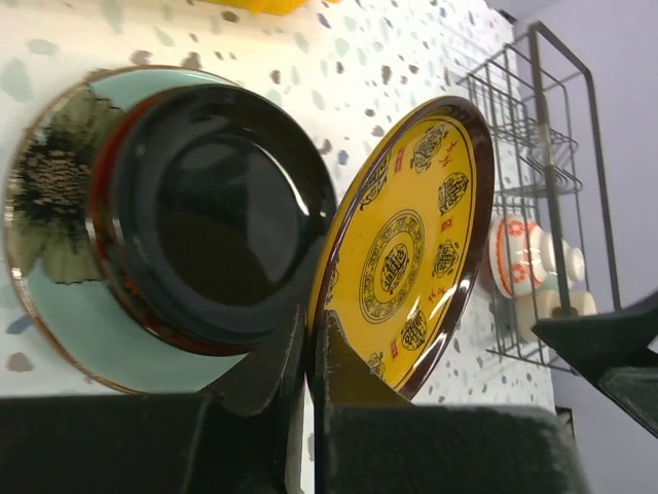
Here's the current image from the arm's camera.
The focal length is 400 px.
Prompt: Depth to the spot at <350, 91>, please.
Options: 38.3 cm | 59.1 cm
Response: 38.3 cm

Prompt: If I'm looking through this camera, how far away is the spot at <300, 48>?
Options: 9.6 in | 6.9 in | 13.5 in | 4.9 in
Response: 13.5 in

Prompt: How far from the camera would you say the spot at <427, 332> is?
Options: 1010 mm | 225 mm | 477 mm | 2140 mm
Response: 225 mm

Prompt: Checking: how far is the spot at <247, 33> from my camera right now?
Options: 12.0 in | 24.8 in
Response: 12.0 in

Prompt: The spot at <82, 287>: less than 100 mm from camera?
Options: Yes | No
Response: No

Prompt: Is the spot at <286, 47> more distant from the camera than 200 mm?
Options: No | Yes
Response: Yes

